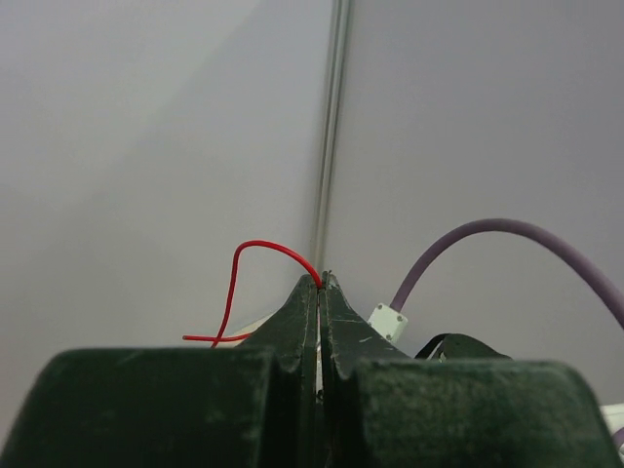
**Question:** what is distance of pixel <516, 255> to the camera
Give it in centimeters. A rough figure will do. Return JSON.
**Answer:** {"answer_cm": 71}

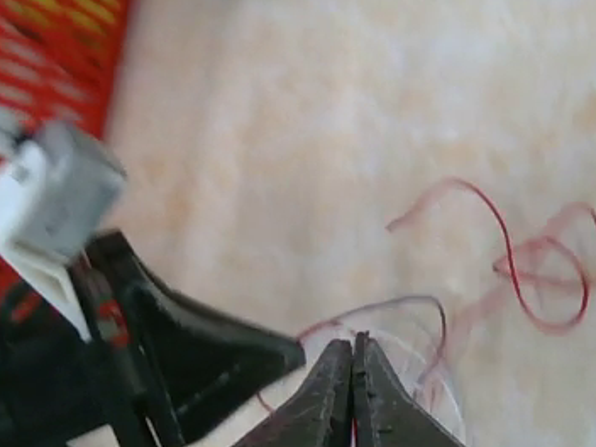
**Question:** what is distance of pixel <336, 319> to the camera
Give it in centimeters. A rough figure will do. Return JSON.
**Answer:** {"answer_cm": 41}

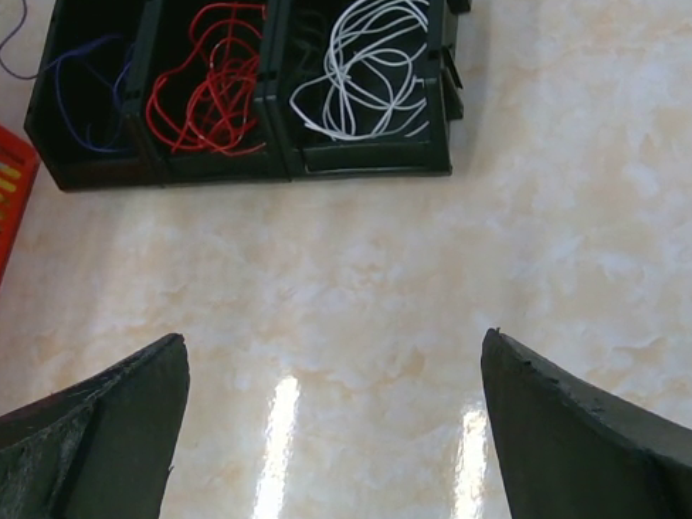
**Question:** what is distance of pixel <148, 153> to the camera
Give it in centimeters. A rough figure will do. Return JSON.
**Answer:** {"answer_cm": 45}

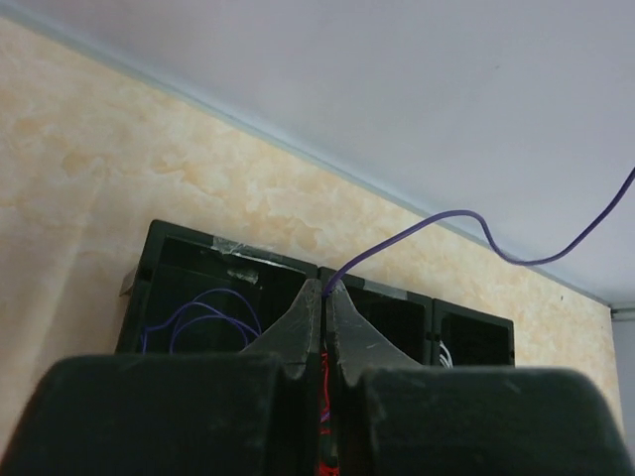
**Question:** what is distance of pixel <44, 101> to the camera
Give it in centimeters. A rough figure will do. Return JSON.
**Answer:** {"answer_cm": 29}

